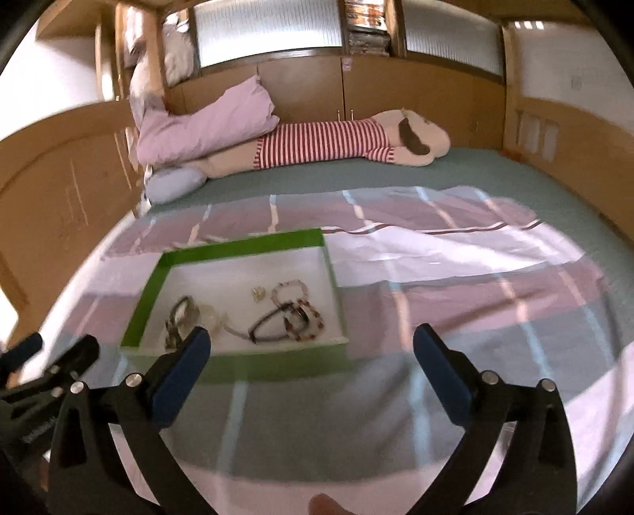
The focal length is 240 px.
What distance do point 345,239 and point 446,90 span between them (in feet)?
3.764

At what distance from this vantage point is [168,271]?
36.8 cm

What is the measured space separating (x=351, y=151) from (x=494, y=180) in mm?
573

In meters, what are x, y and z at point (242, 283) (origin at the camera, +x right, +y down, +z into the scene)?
(-0.115, 0.041, 0.384)

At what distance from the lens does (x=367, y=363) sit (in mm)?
263

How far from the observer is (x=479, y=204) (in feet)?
1.749

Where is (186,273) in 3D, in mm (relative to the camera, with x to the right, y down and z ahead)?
(-220, 28, 381)

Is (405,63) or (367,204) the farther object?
(405,63)

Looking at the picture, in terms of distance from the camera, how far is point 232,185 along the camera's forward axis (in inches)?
30.94

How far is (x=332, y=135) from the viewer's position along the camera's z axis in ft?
2.817

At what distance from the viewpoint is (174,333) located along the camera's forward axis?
29.9cm

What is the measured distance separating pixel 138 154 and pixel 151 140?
0.234 feet

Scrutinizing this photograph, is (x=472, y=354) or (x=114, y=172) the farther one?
(x=114, y=172)

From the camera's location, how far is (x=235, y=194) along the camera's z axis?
71.3 centimetres

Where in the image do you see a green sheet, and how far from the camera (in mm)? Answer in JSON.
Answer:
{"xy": [396, 174], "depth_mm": 745}

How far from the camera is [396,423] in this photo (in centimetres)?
19.9

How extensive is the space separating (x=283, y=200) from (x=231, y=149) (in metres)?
0.386

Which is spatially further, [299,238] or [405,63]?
[405,63]
